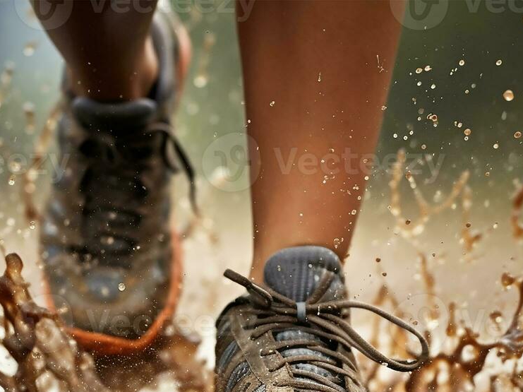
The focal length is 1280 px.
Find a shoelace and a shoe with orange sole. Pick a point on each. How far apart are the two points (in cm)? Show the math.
Shoelace: pixel (322, 330), depth ≈ 75.6 cm
Shoe with orange sole: pixel (118, 212), depth ≈ 100.1 cm
Difference in the image plane ≈ 17.0 cm
Depth difference = 100.1 − 75.6 = 24.5 cm
Straight-line distance = √(difference in the image plane² + depth difference²) = √(17.0² + 24.5²) = 29.8 cm
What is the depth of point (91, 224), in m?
0.998
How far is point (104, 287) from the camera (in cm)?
97.5
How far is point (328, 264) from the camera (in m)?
0.768
